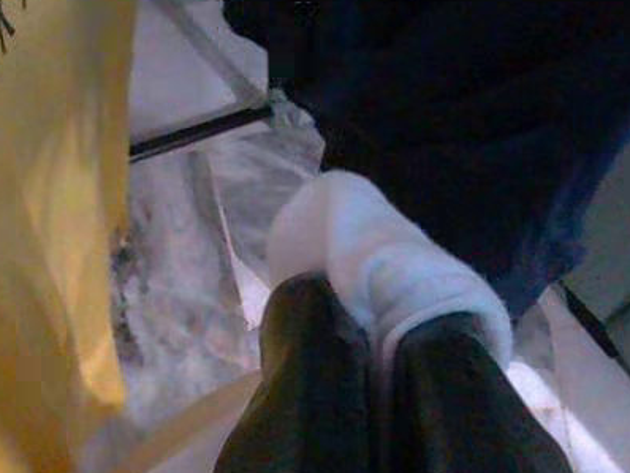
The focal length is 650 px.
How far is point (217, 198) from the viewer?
0.935m

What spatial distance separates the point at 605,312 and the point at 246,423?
3.147ft

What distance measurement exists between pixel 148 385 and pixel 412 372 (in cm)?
75.4

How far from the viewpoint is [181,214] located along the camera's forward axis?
35.67 inches

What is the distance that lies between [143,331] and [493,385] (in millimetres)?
784

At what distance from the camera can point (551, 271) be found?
0.316 m

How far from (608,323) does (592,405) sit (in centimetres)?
12.5

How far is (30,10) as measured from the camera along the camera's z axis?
241 millimetres

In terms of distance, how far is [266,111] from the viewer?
100.8 centimetres

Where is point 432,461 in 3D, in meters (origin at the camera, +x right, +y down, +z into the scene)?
(0.011, 0.022, 0.061)

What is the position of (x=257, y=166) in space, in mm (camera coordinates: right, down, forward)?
(-87, -105, 984)

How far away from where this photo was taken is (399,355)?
0.074 m

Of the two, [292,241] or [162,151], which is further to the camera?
[162,151]

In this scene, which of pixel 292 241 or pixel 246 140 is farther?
pixel 246 140

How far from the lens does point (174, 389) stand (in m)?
0.778

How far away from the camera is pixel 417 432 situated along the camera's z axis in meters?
0.065

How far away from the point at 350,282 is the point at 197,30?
1.075 metres

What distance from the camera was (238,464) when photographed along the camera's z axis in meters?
0.062

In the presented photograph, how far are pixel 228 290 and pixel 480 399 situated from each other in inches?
32.05

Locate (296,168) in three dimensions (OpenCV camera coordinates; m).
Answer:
(-0.027, -0.104, 1.003)
